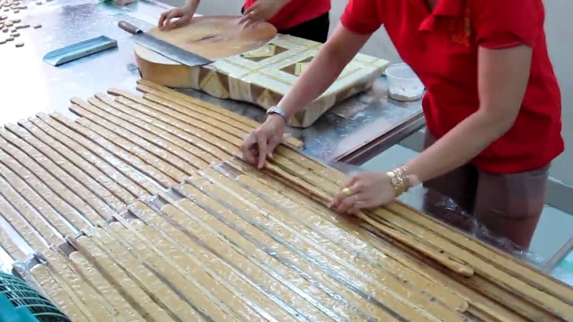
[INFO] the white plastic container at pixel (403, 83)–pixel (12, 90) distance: 1.37 m
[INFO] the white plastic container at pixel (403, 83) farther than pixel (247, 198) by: 0.48 m
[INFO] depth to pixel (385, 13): 2.26 m
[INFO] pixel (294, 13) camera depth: 3.10 m
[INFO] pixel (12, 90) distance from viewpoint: 2.90 m
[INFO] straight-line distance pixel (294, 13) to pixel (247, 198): 1.16 m
